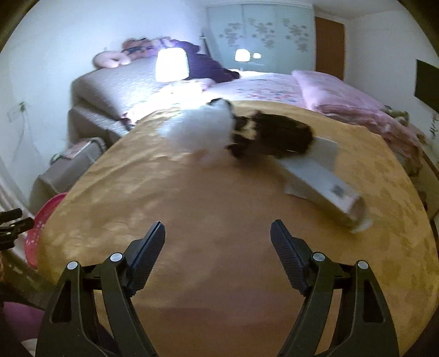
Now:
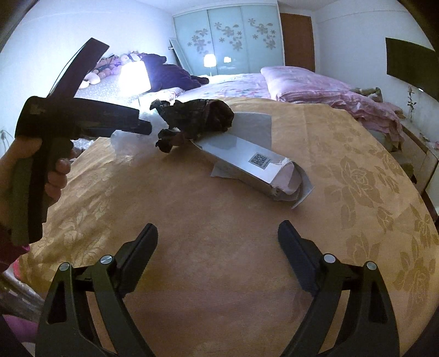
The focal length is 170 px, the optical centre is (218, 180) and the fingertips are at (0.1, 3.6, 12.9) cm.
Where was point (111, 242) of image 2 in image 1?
[188, 255]
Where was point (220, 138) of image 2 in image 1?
[299, 159]
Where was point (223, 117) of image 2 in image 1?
[306, 140]
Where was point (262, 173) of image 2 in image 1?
[339, 202]
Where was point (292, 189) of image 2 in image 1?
[356, 217]
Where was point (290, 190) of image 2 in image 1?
[354, 219]
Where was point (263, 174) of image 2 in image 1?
[340, 204]
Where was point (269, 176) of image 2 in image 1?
[345, 207]
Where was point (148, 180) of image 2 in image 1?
[219, 187]
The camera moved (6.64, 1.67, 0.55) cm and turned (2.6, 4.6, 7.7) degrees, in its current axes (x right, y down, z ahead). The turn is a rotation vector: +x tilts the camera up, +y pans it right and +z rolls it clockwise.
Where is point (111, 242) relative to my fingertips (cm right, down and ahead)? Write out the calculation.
Match in image 1: (188, 255)
Lens distortion: too large to triangulate
Depth ≈ 11.9 cm
Right of the camera ≈ -9.4 cm
Down from the camera ≈ 5.5 cm
Offset = (right, down, depth) − fingertips = (-9.4, 5.5, 11.9) − (0.1, 3.6, 12.9) = (-9.5, 1.9, -1.0) cm
Between the fingers? no
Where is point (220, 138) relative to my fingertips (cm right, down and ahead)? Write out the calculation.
Match in image 1: (299, 159)
Lens distortion: too large to triangulate
Depth ≈ 15.5 cm
Right of the camera = (x − centre x) × depth ÷ focal length = (220 − 218) × 15.5 ÷ 170 = 0.2 cm
Down from the camera = (y − centre y) × depth ÷ focal length = (138 − 180) × 15.5 ÷ 170 = -3.8 cm
Offset = (right, down, depth) − fingertips = (0.2, -3.8, 15.5) − (0.1, 3.6, 12.9) = (0.1, -7.4, 2.6) cm
Between the fingers? no
